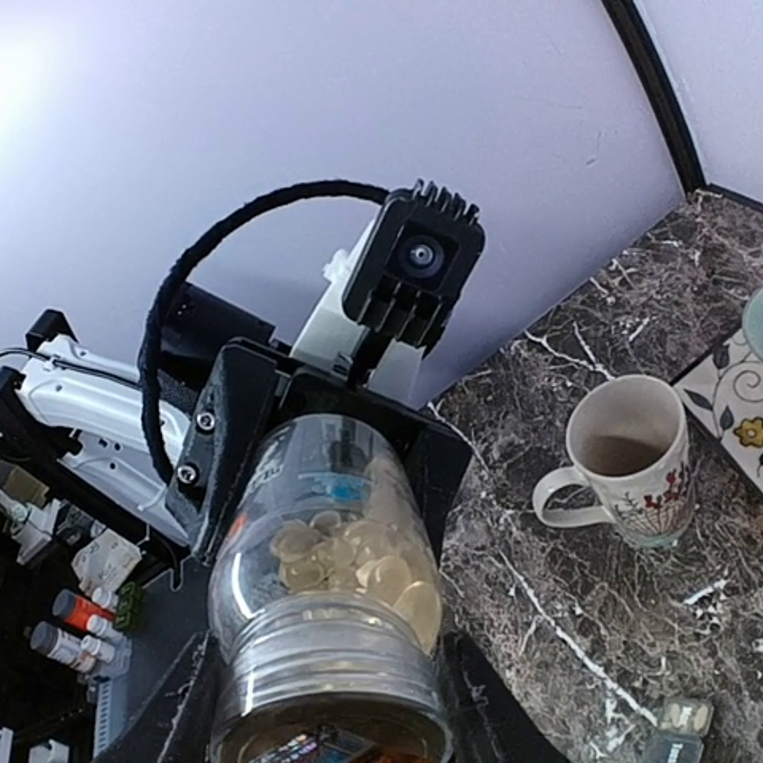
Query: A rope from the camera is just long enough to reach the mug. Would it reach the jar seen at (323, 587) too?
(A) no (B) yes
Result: (B) yes
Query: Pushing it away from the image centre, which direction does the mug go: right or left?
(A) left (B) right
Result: (B) right
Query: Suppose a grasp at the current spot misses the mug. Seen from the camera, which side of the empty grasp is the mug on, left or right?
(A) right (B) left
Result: (A) right
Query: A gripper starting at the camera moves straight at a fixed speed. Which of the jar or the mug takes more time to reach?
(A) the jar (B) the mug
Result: (B) the mug
